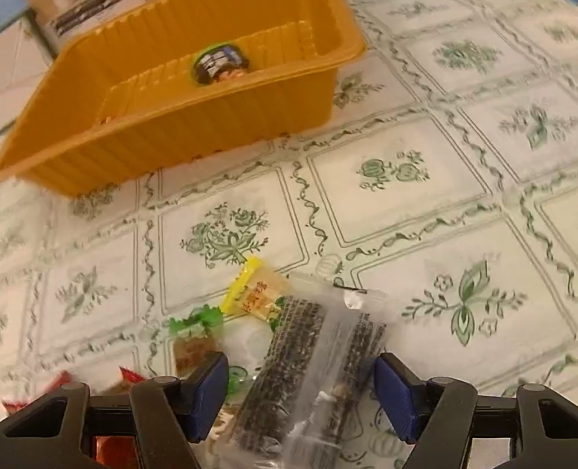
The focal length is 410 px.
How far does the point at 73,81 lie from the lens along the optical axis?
342 mm

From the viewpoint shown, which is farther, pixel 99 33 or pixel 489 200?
pixel 99 33

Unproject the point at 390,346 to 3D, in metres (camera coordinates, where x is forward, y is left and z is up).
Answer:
(0.166, -0.042, -0.046)

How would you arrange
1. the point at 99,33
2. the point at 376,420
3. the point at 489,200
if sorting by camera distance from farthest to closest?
the point at 99,33
the point at 489,200
the point at 376,420

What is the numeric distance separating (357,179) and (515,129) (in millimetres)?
100

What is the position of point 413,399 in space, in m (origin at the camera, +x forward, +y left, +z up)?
(0.094, -0.030, -0.040)

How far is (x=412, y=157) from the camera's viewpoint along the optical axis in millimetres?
222

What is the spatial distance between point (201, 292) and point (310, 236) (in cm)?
6.2

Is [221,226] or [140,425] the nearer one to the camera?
[140,425]

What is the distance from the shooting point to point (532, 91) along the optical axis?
228mm

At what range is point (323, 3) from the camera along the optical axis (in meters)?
0.268

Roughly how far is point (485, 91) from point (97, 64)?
1.154 feet

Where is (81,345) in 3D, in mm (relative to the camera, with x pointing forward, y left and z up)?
(215, 121, -62)

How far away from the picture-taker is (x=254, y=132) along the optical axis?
255 mm

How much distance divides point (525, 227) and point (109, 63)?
1.275 ft

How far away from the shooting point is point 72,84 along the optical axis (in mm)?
340

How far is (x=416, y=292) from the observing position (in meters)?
0.176

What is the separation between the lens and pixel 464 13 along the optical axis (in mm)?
299

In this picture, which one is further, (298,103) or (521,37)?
(521,37)

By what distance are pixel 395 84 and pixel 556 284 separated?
0.171m

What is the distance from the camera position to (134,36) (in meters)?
0.353

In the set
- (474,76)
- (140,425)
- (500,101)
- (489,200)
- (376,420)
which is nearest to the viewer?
(140,425)

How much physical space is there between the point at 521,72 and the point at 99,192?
12.46 inches
